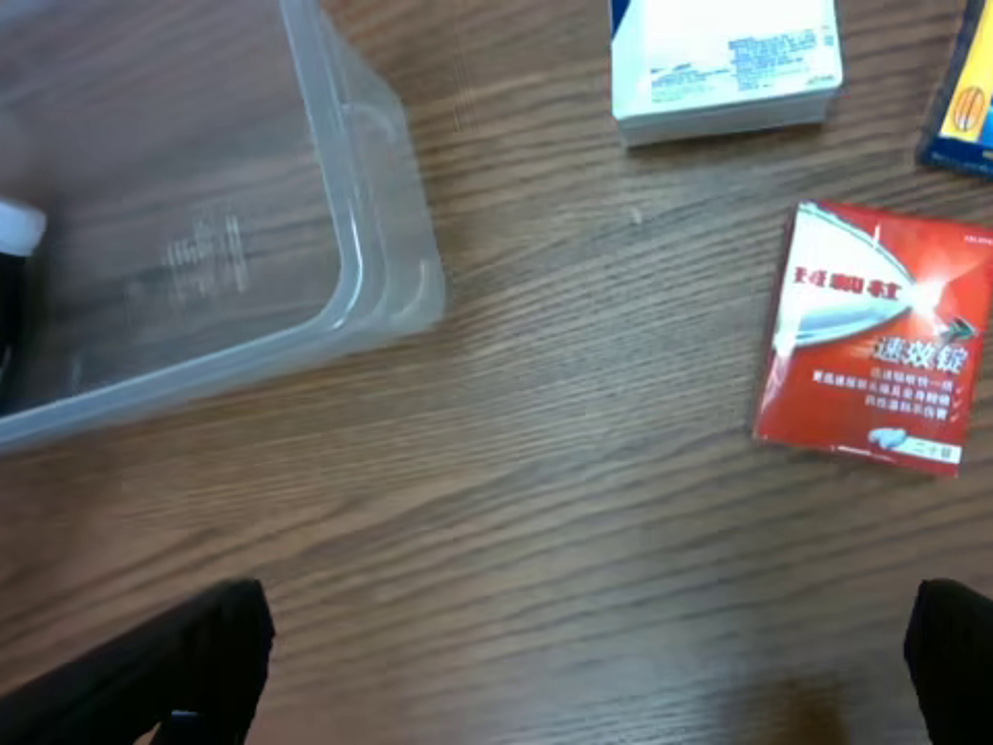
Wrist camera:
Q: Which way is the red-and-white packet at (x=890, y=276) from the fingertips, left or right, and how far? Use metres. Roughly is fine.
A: right: 0.11
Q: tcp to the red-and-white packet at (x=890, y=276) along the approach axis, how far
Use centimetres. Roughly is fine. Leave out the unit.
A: 16
